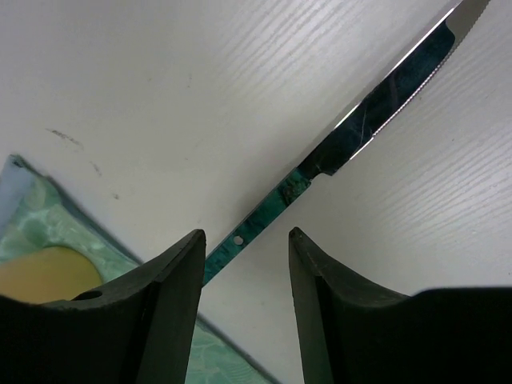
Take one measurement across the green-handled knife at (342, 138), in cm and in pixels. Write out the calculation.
Real size: about 1.8 cm
Endpoints: (333, 129), (357, 152)
Apparent size = sqrt((357 - 333)^2 + (152 - 129)^2) = 33 px
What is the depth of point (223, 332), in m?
0.235
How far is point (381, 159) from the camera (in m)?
0.167
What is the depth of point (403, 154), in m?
0.164
